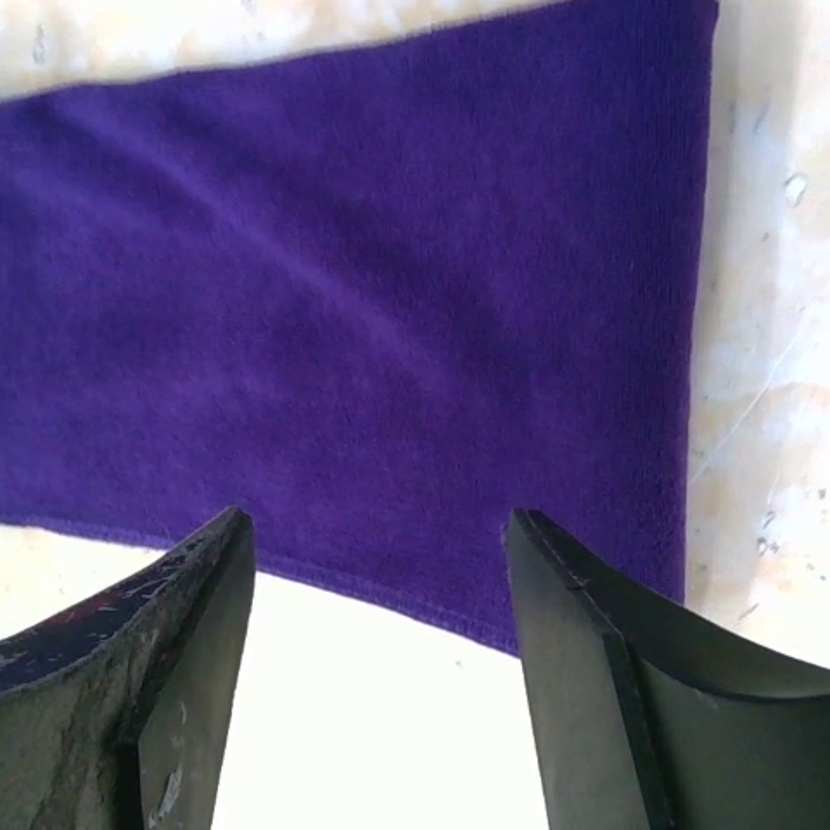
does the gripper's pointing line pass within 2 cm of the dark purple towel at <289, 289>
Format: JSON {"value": false}
